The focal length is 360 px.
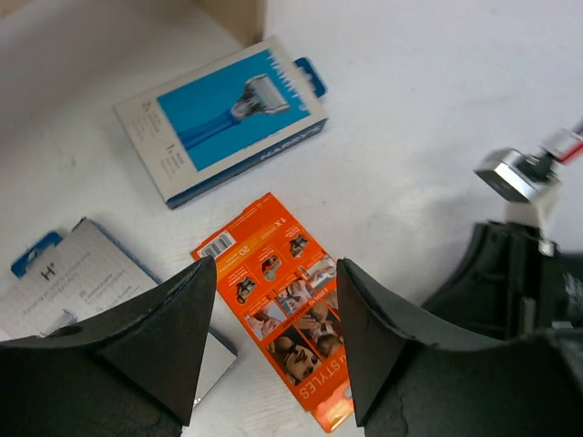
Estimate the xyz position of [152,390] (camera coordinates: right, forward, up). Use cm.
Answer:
(-3.1, 8.1, -3.8)

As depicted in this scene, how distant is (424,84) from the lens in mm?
440

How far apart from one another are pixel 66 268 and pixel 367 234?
29.3cm

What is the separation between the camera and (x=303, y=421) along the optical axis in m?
0.34

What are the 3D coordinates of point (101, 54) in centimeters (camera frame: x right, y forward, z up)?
(-20.8, 39.2, 18.6)

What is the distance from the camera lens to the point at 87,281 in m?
0.31

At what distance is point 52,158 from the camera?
1.190 ft

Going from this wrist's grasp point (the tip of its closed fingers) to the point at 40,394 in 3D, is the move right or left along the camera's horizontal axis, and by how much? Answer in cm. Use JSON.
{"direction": "left", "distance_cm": 3.0}

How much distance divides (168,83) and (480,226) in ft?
1.06

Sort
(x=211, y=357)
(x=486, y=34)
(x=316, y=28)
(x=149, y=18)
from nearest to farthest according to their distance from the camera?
(x=211, y=357) < (x=149, y=18) < (x=316, y=28) < (x=486, y=34)

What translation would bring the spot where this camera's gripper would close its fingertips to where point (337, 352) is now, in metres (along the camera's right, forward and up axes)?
(0.044, 0.139, -0.088)

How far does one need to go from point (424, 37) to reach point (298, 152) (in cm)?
23.4

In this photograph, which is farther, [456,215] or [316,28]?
[316,28]

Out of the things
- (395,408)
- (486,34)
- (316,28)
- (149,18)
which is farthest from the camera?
(486,34)

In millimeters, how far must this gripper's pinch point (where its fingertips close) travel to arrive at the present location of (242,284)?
172

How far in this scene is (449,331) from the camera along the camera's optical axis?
0.07 metres

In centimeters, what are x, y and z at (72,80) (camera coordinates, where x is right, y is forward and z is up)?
(-23.4, 38.2, 15.3)

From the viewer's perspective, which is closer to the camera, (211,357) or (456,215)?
(211,357)

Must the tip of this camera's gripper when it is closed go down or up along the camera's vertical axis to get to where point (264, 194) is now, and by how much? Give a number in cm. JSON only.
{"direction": "up", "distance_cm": 4.7}

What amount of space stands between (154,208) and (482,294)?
0.31 metres

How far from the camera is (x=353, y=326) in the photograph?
11.3 cm

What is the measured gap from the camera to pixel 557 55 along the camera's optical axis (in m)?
0.48

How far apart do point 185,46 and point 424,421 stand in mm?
442

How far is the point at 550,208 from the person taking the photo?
0.846 ft

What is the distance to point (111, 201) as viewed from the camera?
0.36 metres

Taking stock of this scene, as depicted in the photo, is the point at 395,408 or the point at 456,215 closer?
the point at 395,408

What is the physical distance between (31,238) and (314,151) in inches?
11.86
